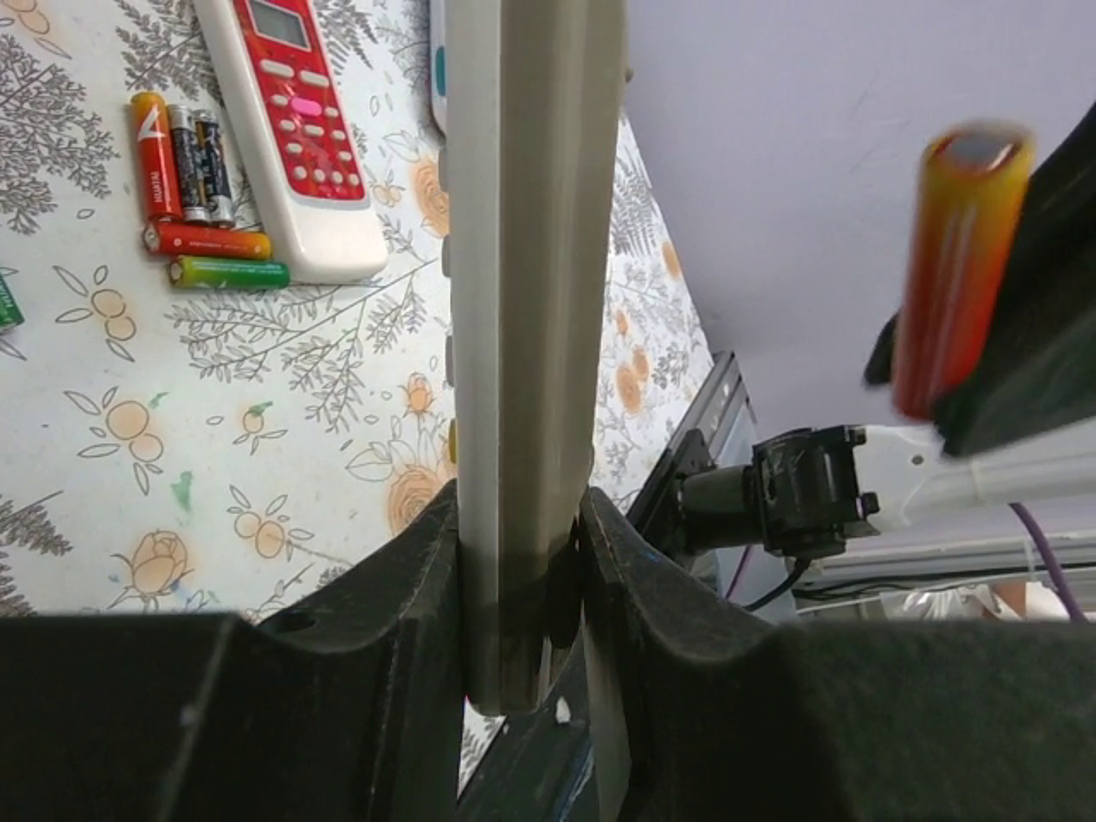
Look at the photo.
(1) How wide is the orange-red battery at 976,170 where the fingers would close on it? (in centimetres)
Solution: That'd be about 1.1 cm.
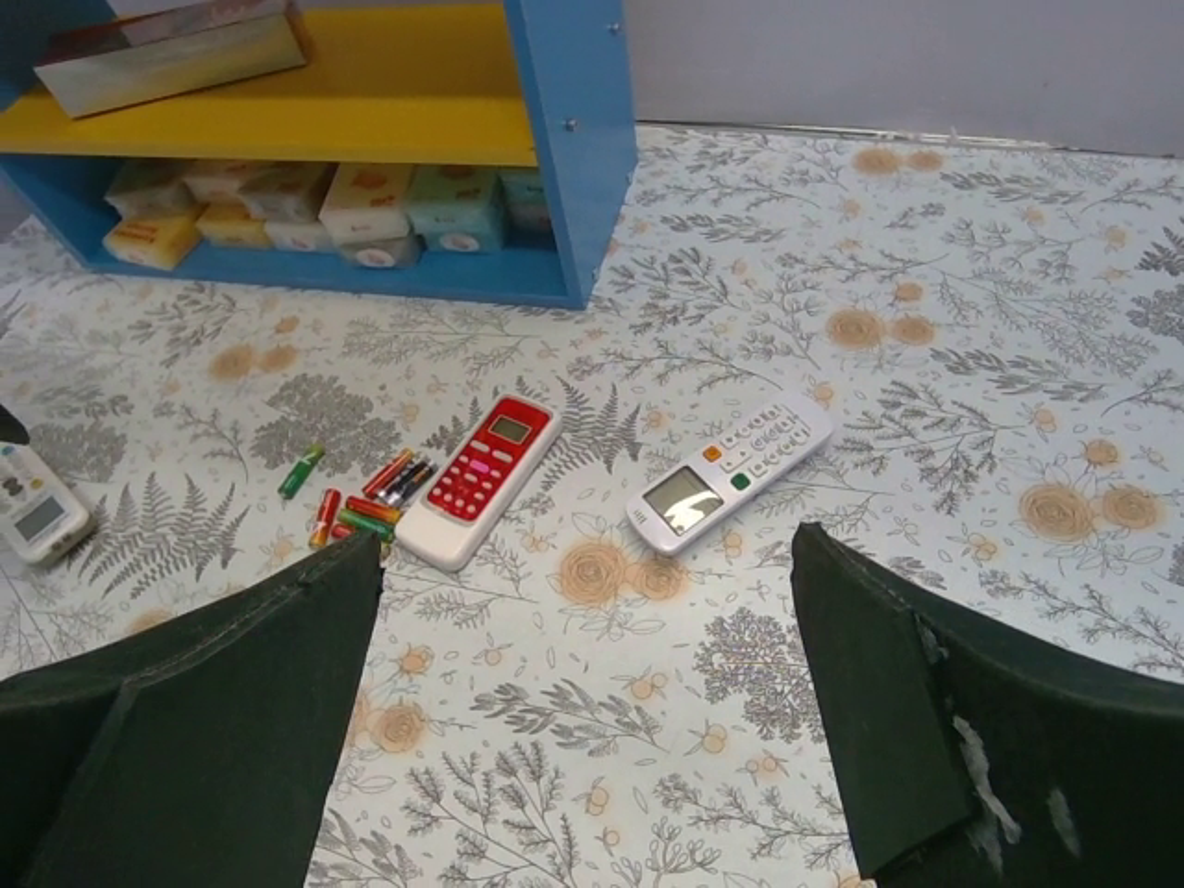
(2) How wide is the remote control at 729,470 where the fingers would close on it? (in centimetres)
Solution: That'd be about 4.4 cm.
